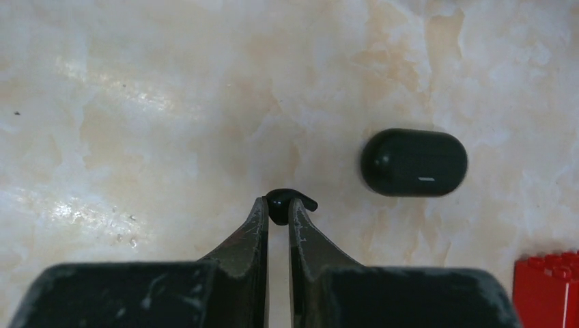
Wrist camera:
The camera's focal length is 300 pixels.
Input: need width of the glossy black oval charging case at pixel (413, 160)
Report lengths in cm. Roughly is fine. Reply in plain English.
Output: The true width of the glossy black oval charging case at pixel (413, 160) is 4 cm.
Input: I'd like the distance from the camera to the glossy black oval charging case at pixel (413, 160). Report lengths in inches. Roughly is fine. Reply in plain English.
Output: The camera is separated from the glossy black oval charging case at pixel (413, 160) by 6 in.
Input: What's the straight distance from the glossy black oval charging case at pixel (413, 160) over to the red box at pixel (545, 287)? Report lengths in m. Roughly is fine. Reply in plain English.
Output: The distance from the glossy black oval charging case at pixel (413, 160) to the red box at pixel (545, 287) is 0.14 m.
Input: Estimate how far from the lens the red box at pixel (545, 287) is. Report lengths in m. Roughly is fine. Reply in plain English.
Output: The red box at pixel (545, 287) appears at a camera distance of 0.20 m.
